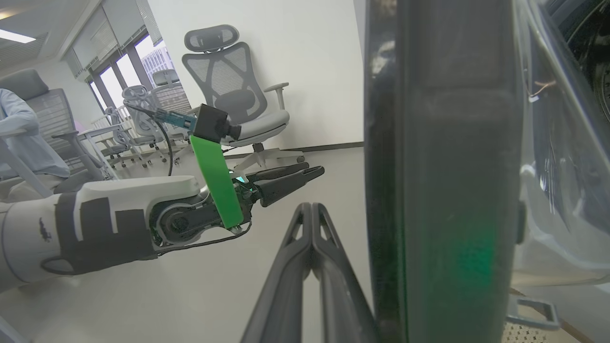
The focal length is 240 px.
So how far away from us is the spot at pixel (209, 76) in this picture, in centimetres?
Around 166.5cm.

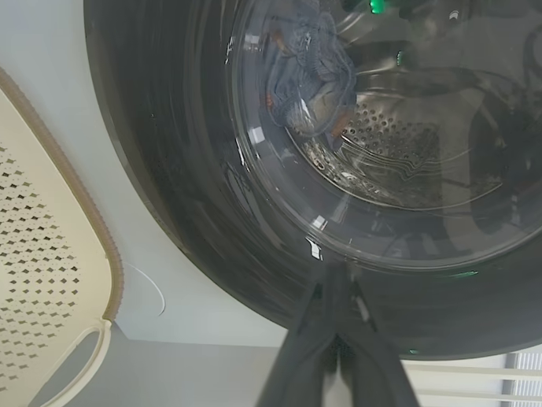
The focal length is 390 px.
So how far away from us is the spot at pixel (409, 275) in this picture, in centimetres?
Around 36.1cm.

